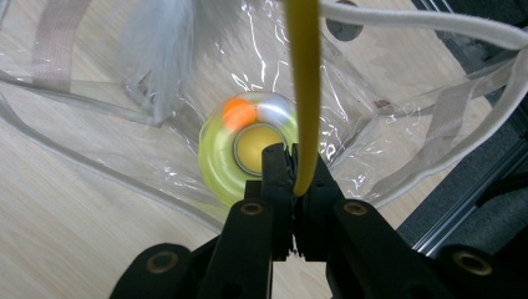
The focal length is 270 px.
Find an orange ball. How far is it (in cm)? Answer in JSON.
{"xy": [239, 112], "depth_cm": 16.6}
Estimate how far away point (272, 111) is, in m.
0.17
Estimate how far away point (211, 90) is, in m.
0.32
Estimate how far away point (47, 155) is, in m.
0.30
